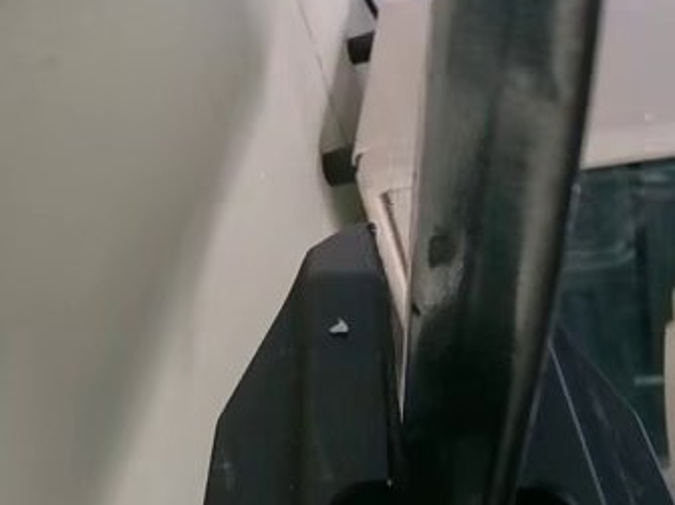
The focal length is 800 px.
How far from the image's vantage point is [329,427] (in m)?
0.068

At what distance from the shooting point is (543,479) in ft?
0.210

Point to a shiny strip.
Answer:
(516,53)

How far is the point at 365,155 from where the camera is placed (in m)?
0.341

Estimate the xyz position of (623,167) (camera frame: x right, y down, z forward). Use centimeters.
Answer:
(12.8, -3.8, 35.6)

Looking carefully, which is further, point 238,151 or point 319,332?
point 238,151

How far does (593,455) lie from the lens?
0.067 metres

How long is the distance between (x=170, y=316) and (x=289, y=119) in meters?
0.157

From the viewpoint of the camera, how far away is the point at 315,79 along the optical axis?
0.388 metres

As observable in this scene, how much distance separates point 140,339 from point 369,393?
12.6 centimetres

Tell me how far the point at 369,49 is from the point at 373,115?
0.104 m

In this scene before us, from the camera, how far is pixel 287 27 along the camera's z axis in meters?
0.350

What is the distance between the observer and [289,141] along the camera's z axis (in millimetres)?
336

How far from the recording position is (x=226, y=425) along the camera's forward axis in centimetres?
6.9

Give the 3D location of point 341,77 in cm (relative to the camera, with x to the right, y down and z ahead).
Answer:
(0.2, -9.9, 44.2)
